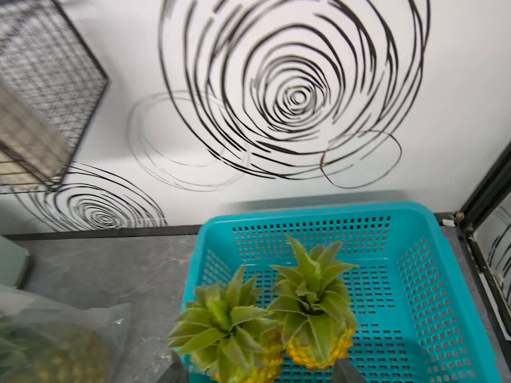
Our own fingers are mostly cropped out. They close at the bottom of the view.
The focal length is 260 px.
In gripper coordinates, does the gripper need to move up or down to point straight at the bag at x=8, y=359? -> Down.
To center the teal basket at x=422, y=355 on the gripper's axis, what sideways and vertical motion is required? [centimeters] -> Right: 22.2 centimeters, down: 22.0 centimeters.
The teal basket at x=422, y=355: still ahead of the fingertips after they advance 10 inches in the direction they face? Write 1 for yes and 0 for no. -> 0
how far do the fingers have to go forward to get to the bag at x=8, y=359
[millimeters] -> 122 millimeters.
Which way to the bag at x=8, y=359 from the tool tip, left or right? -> Left.
